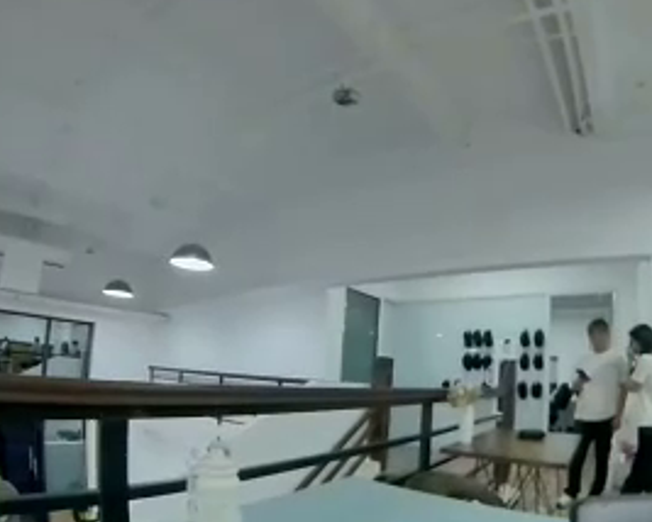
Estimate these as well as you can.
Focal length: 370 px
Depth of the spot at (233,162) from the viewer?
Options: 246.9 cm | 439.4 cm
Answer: 439.4 cm
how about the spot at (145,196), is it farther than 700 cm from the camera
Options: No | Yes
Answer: No
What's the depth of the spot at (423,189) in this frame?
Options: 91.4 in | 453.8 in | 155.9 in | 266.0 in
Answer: 155.9 in
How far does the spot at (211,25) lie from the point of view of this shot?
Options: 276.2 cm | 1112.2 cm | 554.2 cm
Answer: 276.2 cm
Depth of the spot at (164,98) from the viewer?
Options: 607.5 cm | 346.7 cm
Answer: 346.7 cm
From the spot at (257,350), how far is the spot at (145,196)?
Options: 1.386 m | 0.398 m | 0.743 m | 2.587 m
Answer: 2.587 m
